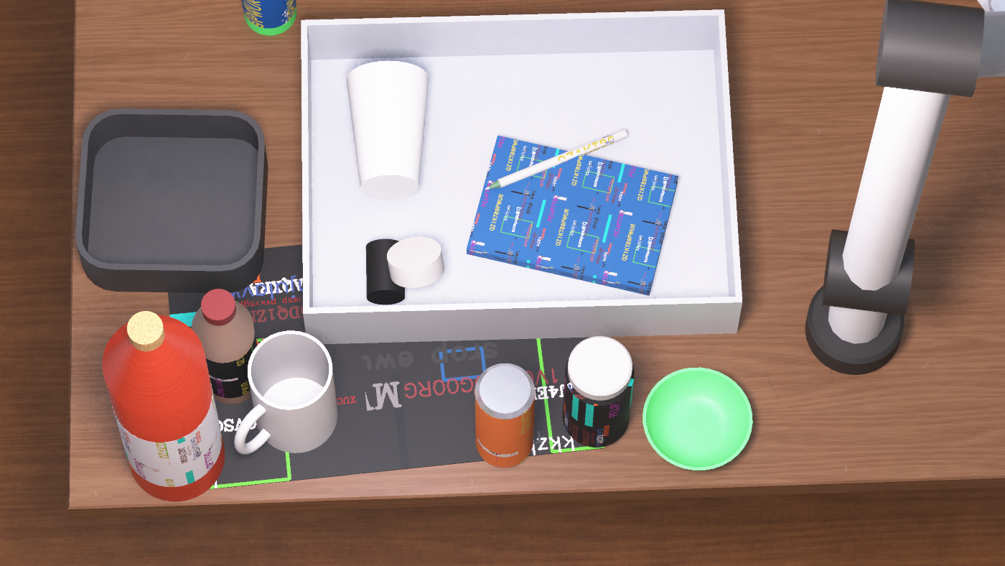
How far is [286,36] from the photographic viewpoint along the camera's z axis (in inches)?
128.50

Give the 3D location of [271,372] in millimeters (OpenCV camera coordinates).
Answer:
(-211, 82, 3088)

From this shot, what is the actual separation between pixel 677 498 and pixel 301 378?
0.77 metres

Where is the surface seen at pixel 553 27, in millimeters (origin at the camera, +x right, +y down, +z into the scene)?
(48, -242, 3202)

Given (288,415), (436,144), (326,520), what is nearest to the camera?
(288,415)

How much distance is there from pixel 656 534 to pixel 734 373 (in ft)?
2.16

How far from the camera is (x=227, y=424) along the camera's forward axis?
310.6cm

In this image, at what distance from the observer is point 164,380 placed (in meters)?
2.84

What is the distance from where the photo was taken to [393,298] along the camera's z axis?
313.6 cm

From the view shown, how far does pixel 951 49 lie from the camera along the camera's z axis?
255.0cm

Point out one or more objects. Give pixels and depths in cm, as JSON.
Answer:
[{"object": "book", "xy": [574, 217], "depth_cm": 317.1}, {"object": "pen", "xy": [558, 159], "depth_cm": 319.0}]

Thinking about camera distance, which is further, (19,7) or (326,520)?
(19,7)

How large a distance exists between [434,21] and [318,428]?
41.2 cm

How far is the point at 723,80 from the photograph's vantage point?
10.374 feet

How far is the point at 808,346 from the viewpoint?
3139 millimetres

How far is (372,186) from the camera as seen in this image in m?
3.15

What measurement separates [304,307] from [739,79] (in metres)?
0.50

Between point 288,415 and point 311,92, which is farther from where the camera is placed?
point 311,92
